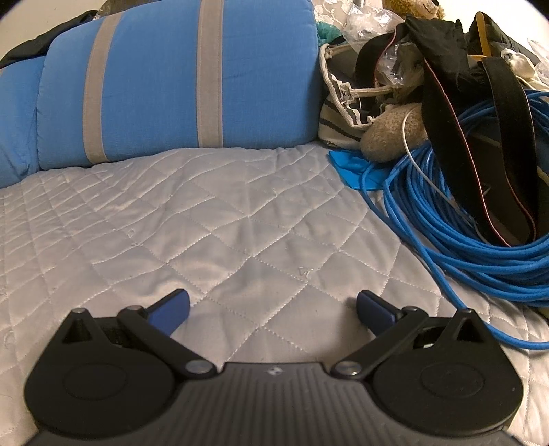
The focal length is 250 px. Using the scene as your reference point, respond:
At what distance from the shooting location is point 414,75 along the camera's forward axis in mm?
292

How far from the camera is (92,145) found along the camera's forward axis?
1.122 feet

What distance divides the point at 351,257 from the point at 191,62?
0.366 metres

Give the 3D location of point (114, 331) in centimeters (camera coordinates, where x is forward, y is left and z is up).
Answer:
(7.4, 5.7, -3.6)

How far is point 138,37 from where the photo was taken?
0.960 ft

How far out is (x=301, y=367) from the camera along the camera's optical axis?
0.056 m

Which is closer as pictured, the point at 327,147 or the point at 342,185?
the point at 342,185

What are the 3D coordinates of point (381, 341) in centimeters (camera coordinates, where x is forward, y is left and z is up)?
(6.6, -3.2, -3.3)

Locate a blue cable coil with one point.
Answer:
[472, 240]

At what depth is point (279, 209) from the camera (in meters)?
0.235

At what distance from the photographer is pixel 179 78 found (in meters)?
0.327

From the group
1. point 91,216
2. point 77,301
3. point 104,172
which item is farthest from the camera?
point 104,172

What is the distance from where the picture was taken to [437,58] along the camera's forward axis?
0.237 meters

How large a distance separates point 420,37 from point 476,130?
17.4 cm

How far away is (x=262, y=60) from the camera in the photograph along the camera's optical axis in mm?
337

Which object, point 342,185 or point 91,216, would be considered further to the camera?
point 342,185

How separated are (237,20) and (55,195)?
0.401m
